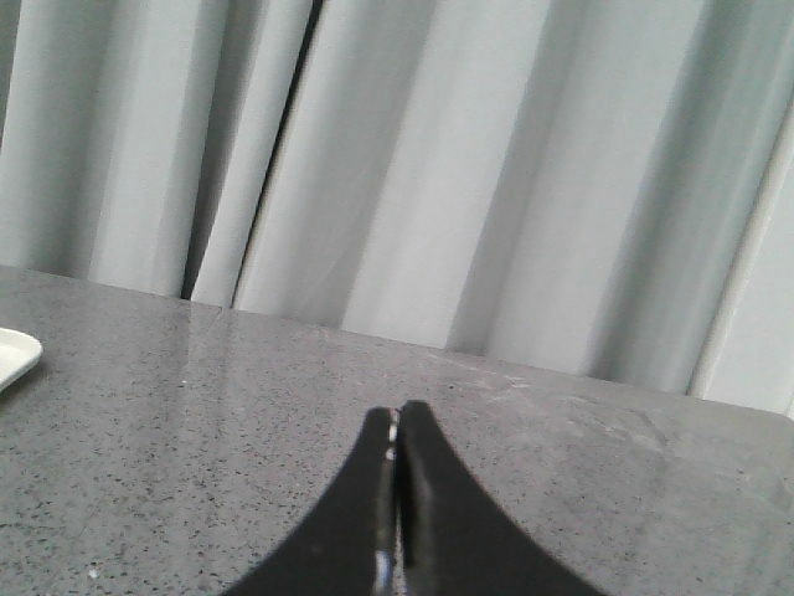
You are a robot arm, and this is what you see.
Estimate the left/right move needed to align the gripper with the plate located at 20,350.

left: 25.4 cm

Need depth of the plate located at 20,350 from the camera.

41.3 cm

